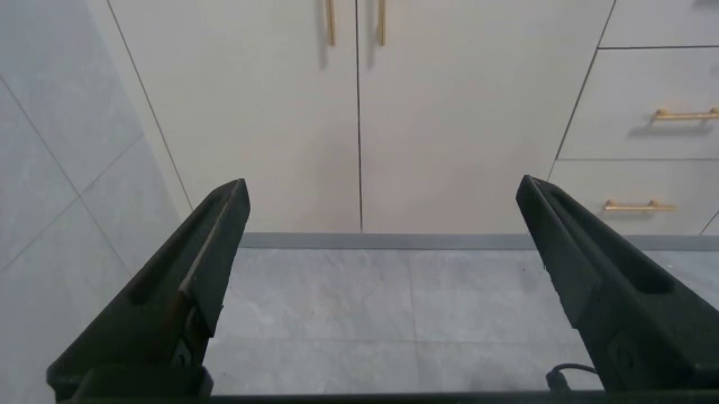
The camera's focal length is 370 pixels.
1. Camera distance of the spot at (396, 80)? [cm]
67.9 cm
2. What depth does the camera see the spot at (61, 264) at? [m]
0.569 m
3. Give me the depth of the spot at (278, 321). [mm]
888 mm
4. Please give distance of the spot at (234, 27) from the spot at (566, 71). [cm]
59.5 cm
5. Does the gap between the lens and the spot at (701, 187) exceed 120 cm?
No
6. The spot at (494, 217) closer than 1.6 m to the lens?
Yes
